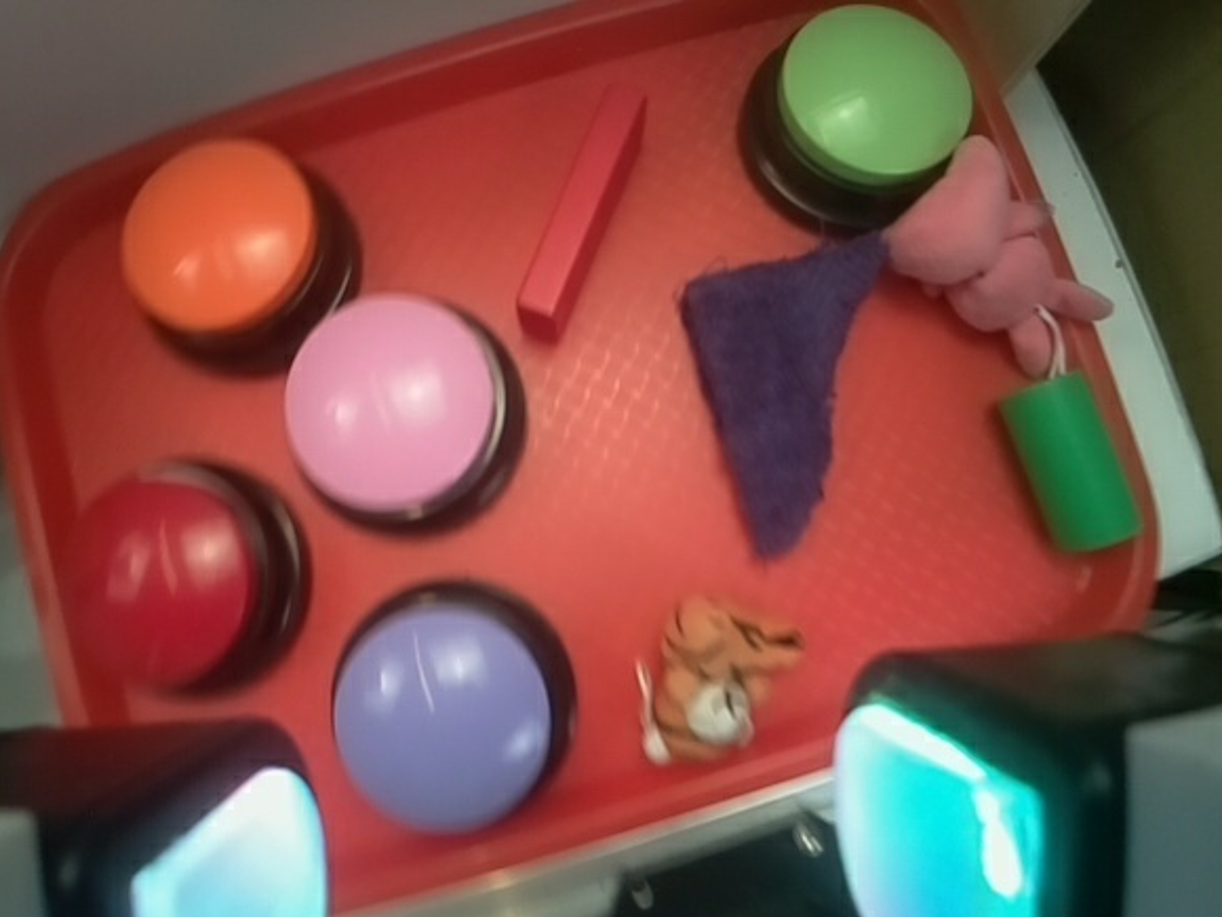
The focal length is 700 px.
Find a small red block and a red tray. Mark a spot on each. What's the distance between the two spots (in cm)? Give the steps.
Small red block: at (584, 207), depth ≈ 24.3 cm
Red tray: at (580, 475), depth ≈ 26.1 cm
Offset in the image plane ≈ 9.3 cm
Depth offset = 26.1 - 24.3 = 1.8 cm
Total distance = √(offset in the image plane² + depth offset²) = √(9.3² + 1.8²) = 9.5 cm
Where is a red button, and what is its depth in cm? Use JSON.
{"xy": [156, 580], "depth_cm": 22.8}
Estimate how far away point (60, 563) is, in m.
0.248
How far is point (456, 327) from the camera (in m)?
0.235
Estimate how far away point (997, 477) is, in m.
0.263
